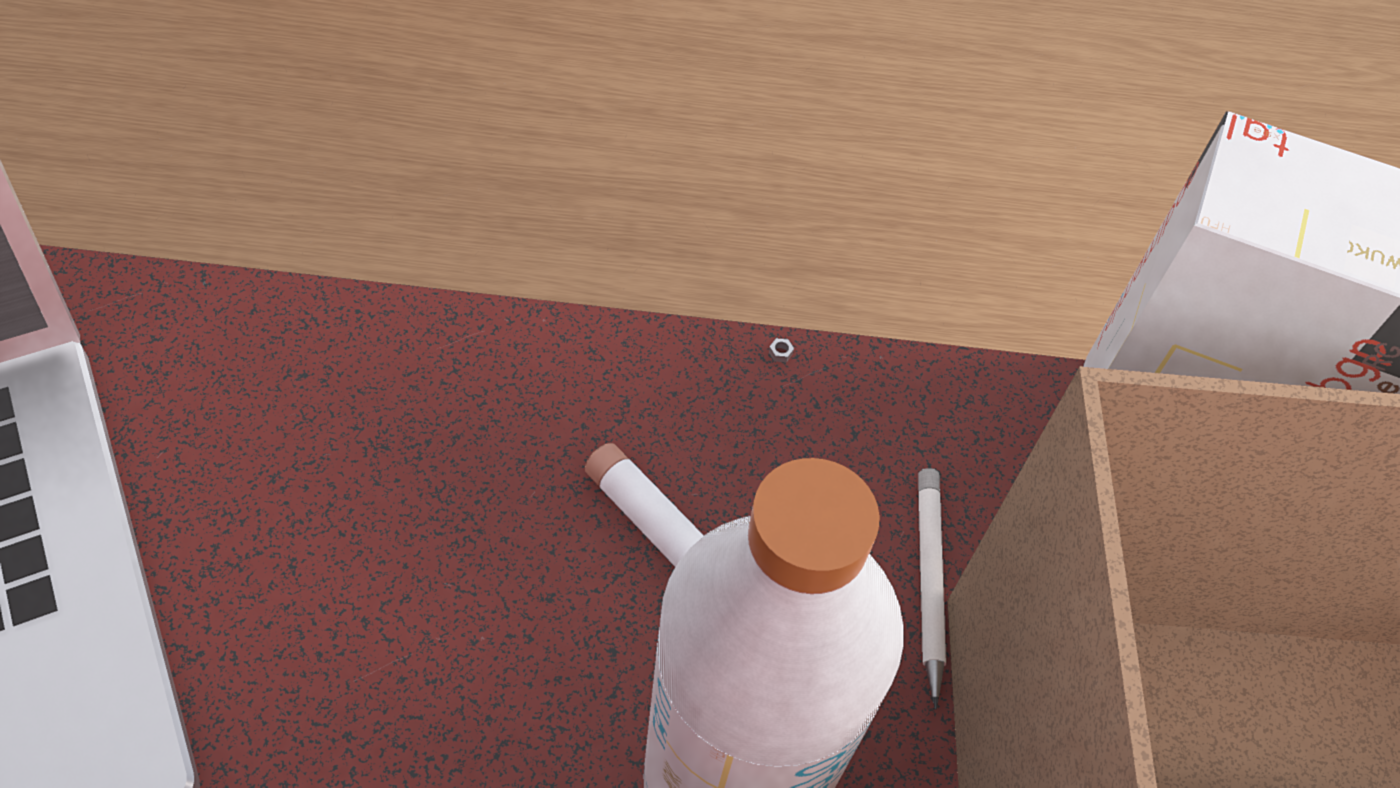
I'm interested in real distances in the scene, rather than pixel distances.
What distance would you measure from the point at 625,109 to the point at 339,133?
0.422 metres

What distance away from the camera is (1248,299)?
1.458 ft

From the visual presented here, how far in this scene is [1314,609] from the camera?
0.496 meters

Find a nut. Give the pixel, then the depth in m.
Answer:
(783,345), 0.582 m

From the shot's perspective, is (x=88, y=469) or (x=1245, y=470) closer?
(x=1245, y=470)

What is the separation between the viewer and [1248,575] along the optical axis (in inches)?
18.68

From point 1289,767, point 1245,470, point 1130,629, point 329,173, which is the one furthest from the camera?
point 329,173

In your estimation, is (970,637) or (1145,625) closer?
(970,637)

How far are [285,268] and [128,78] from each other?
45.3 centimetres

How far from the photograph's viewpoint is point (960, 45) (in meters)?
2.030

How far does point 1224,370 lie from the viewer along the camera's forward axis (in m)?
0.476

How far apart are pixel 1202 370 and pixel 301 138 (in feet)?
5.201

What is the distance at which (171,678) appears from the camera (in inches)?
18.62

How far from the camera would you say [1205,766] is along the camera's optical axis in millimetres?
484

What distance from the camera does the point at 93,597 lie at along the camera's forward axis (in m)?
0.481

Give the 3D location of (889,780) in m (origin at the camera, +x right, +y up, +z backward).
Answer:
(0.072, -0.147, -0.475)

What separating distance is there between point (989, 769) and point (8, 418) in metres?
0.416

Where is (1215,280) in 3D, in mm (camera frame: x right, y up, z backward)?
(183, 40, -444)
